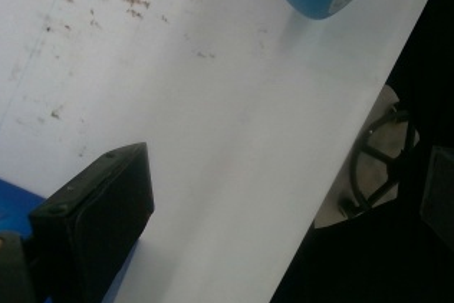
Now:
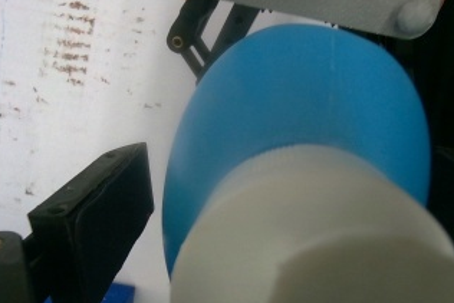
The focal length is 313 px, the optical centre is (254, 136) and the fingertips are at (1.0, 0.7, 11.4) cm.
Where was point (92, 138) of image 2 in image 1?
[136, 75]
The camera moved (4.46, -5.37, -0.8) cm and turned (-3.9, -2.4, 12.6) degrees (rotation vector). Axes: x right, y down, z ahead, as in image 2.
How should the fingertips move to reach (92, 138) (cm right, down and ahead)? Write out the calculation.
Match in image 1: (136, 75)
Lens distortion: small
Without the rotation = (136, 75) rotated by (3.9, 2.4, -12.6) degrees = (137, 80)
Parallax in y = 80 - 138 = -58 px
Pixels from centre = 80 - 136 = -56 px
Depth = (focal length · move down - pixels from centre · move ahead) / parallax = (313 · (-5.37) - (-56) · (-0.8)) / (-58) = (-1680.81 - 44.8) / (-58) = -1725.61 / (-58) = 29.8 cm
Right of the camera = (x - centre x) · depth / focal length = (92 - 254) · 29.8 / 313 = -15.4 cm
Down from the camera = (y - centre y) · depth / focal length = (138 - 136) · 29.8 / 313 = 0.2 cm
From the fingertips = (right, down, depth) - fingertips = (-15.4, 0.2, 29.8) - (1.0, 0.7, 11.4) = (-16.4, -0.5, 18.4) cm
Between the fingers? no
